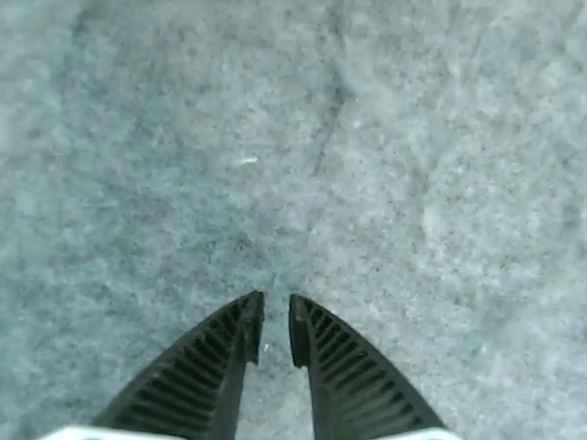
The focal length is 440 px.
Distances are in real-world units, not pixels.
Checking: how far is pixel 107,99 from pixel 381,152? 8.7 cm
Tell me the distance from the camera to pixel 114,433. 7.4 cm
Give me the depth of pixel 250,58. 14.2 cm
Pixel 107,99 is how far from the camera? 13.8 cm
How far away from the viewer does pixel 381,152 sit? 13.8 cm
